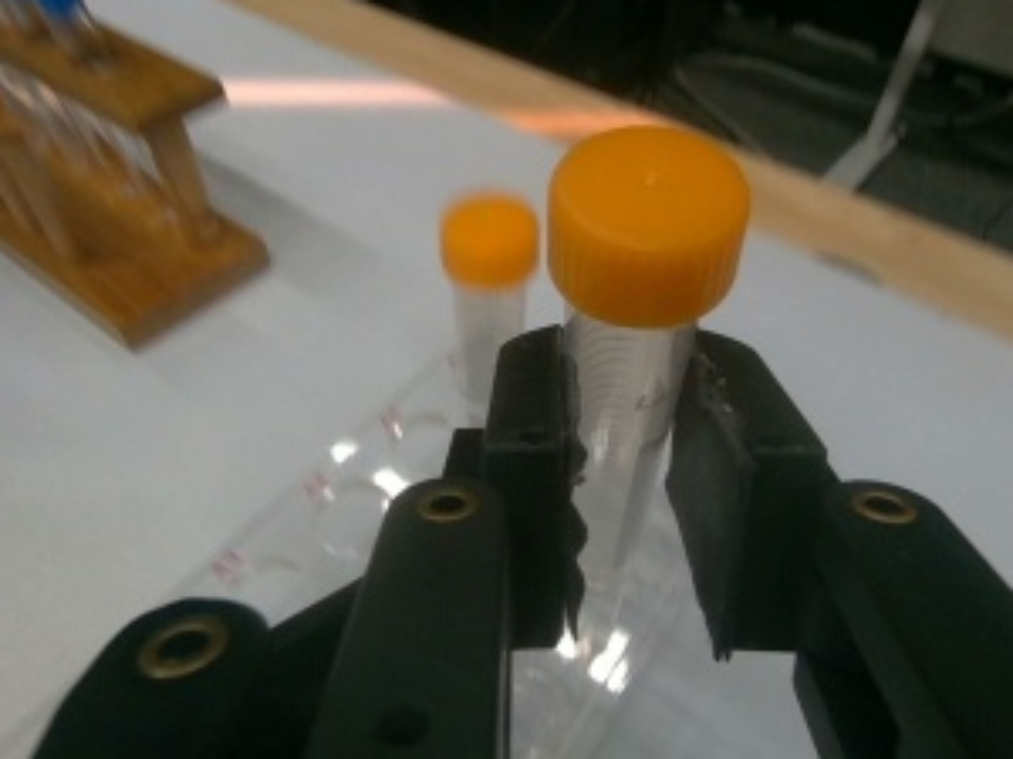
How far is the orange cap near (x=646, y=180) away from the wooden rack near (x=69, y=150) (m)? roughly 0.365 m
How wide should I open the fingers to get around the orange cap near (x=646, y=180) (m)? roughly 0.016 m
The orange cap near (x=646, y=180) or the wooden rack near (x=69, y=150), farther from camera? the wooden rack
